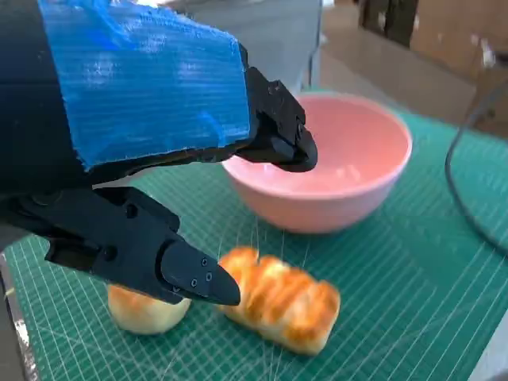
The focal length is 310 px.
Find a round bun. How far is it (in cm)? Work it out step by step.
Pixel: (147, 310)
Edge pixels: (108, 306), (180, 319)
Apparent size = sqrt((180 - 108)^2 + (319 - 306)^2) = 73 px
True size ≈ 6.3 cm
Depth = focal length * true size / apparent size = 310 * 6.3 / 73 = 26.8 cm
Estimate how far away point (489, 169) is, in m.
0.388
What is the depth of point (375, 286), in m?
0.288
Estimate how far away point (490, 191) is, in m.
0.359
